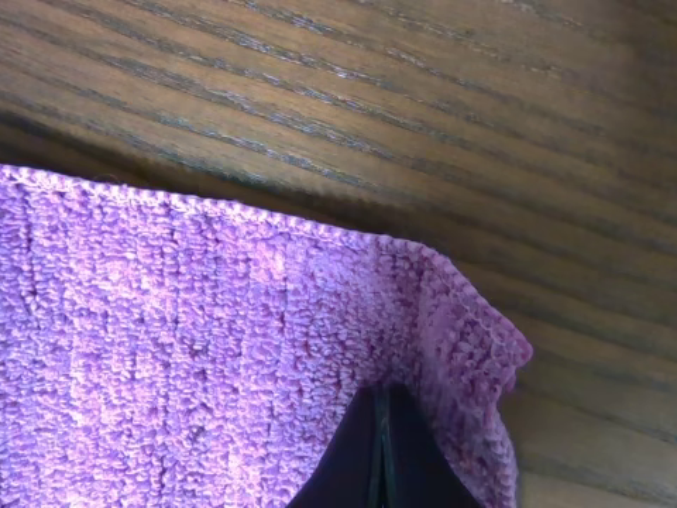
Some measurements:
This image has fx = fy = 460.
Q: Judge whether the surface at column 253, row 143 lies more than 210 mm away from the camera.
A: no
Q: Please determine how far apart the surface at column 419, row 117 and the surface at column 131, row 464 are. [millimeters] Roughly is fine.
A: 97
Q: Estimate depth: the surface at column 612, row 339. [millimeters] Roughly is fine.
A: 89
Q: What's the z-distance of the surface at column 419, row 117 from the camera in millimeters? Roughly is fine.
A: 88
Q: Give the depth of the surface at column 461, row 319 relative to the camera. [millimeters] Roughly is fine.
A: 83
Q: What distance separates the surface at column 131, row 464 from the camera in millimeters? Roughly is fine.
A: 105
Q: what is distance between the surface at column 299, row 275 and the surface at column 253, row 143
[millimeters] Roughly is fine.
A: 28
